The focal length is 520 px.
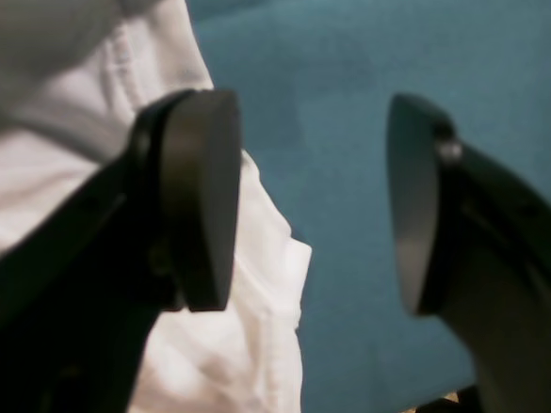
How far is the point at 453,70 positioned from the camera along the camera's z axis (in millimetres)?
201

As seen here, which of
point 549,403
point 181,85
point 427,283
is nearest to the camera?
point 549,403

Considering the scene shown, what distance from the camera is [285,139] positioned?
0.639 ft

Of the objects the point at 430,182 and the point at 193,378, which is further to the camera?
the point at 193,378

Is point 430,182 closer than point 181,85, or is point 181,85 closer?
point 430,182

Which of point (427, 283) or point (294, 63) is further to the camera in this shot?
point (294, 63)

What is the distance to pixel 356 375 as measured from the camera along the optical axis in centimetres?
19.8

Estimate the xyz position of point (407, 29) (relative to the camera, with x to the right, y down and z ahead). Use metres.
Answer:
(0.053, -0.071, 0.199)

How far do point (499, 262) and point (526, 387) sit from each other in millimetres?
17

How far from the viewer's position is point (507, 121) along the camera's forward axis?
0.670ft

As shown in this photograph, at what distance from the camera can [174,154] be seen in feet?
0.274

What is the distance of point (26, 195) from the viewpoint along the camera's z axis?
0.180m

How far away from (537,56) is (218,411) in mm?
184

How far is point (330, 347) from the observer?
0.647 feet

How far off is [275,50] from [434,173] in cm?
12.4

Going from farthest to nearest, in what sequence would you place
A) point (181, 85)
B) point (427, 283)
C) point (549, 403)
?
point (181, 85) → point (427, 283) → point (549, 403)

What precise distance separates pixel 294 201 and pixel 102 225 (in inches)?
4.82

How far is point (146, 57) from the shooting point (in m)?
0.161

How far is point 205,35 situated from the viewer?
0.628 feet

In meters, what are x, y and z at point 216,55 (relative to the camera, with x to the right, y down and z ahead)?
(-0.022, -0.057, 0.192)

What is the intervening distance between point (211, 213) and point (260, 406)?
0.110 meters

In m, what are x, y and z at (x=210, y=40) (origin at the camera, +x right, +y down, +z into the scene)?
(-0.024, -0.063, 0.192)

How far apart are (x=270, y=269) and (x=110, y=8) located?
0.099 m
